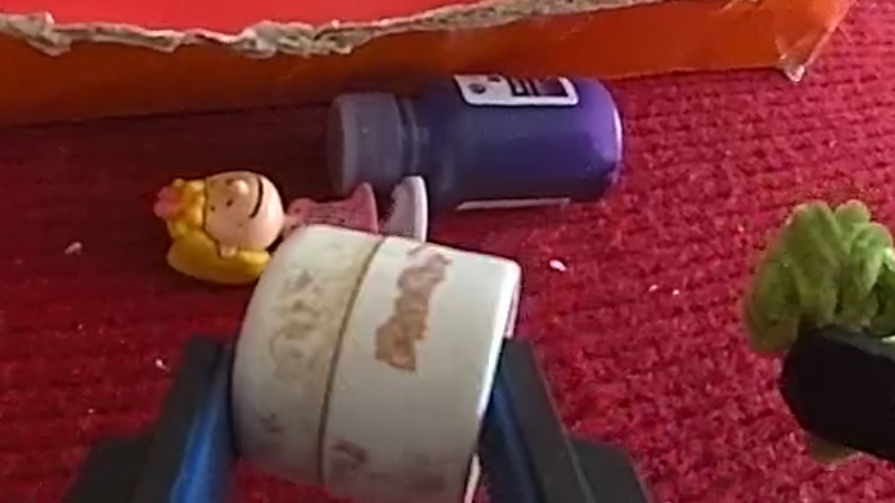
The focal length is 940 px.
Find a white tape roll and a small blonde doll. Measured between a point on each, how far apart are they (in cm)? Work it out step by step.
White tape roll: pixel (379, 370), depth ≈ 10.4 cm
Small blonde doll: pixel (230, 224), depth ≈ 16.4 cm
Difference in the image plane ≈ 2.7 cm
Depth difference = 16.4 − 10.4 = 6.0 cm
Straight-line distance = √(difference in the image plane² + depth difference²) = √(2.7² + 6.0²) = 6.6 cm
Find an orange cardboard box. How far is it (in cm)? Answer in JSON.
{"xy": [291, 78], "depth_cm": 18.3}
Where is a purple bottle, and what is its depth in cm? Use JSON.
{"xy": [478, 143], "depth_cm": 18.1}
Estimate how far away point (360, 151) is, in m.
0.18
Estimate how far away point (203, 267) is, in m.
0.17
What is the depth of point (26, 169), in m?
0.18
